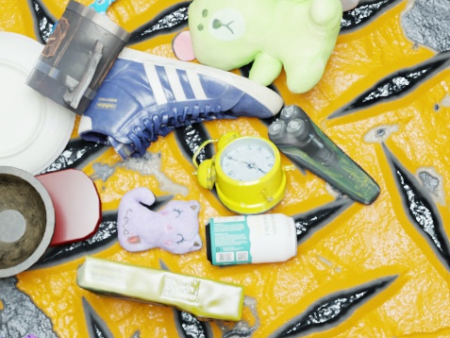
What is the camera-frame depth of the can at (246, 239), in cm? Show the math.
Edge pixels: (206, 242), (296, 237)
Real size across the view ≈ 10.3 cm
Size in the image = √((296 - 206)² + (242 - 237)²) = 90 px
Focal length ≈ 870 px
Depth = focal length × real size / size in the image = 870 × 10.3 / 90 = 99.6 cm
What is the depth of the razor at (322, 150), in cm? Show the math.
Edge pixels: (278, 115), (369, 204)
Real size across the view ≈ 14.8 cm
Size in the image = √((369 - 278)² + (204 - 115)²) = 127 px
Depth = focal length × real size / size in the image = 870 × 14.8 / 127 = 101.4 cm
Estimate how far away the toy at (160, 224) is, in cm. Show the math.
Edge pixels: (117, 220), (198, 220)
Real size across the view ≈ 9.5 cm
Size in the image = 198 - 117 = 81 px
Depth = focal length × real size / size in the image = 870 × 9.5 / 81 = 102.0 cm
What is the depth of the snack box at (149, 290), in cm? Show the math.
Edge pixels: (77, 272), (241, 305)
Real size across the view ≈ 18.4 cm
Size in the image = √((241 - 77)² + (305 - 272)²) = 167 px
Depth = focal length × real size / size in the image = 870 × 18.4 / 167 = 95.9 cm
